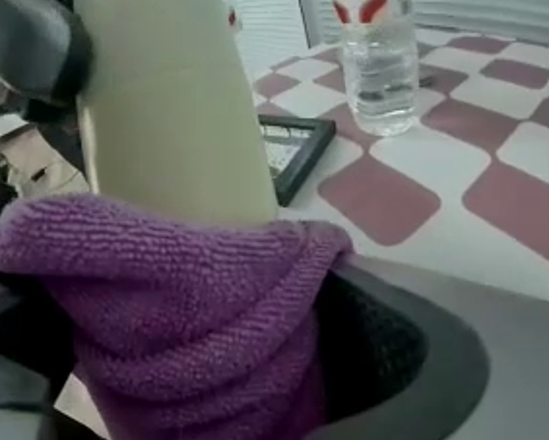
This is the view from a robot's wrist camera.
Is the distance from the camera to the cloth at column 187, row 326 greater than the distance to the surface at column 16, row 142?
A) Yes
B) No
B
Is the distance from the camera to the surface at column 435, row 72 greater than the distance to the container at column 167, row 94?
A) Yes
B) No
A
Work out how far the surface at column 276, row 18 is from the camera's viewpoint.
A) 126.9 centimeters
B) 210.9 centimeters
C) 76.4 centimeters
C
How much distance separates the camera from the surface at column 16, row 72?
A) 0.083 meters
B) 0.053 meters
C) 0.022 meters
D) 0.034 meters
B
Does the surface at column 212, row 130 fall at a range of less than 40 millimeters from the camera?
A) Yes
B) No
B
